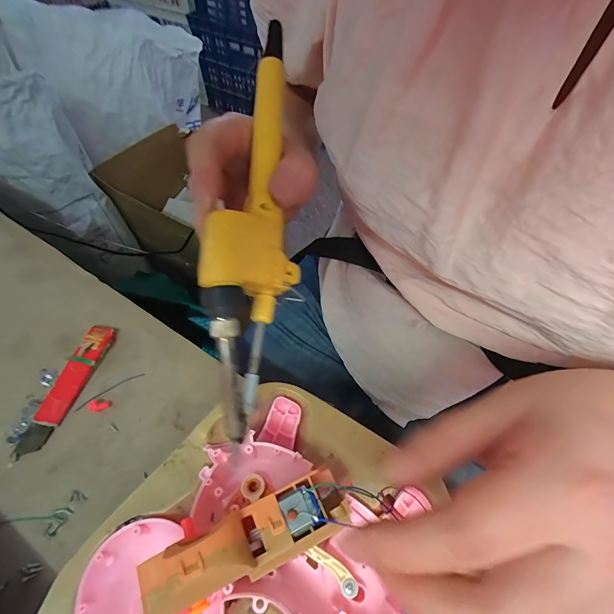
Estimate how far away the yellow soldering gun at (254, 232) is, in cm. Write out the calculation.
Edge pixels: (278, 22), (233, 442)
Real span parallel to the image plane: about 20.6 cm
Span in the image = sqrt((278 - 233)^2 + (442 - 22)^2) = 422 px
Focal length: about 340 px
Distance = focal length * real span / span in the image = 340 * 20.6 / 422 = 16.6 cm
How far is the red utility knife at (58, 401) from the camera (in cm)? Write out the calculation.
Edge pixels: (104, 325), (16, 460)
Real span parallel to the image plane: about 12.4 cm
Span in the image = sqrt((104 - 16)^2 + (460 - 325)^2) = 161 px
Distance = focal length * real span / span in the image = 340 * 12.4 / 161 = 26.2 cm
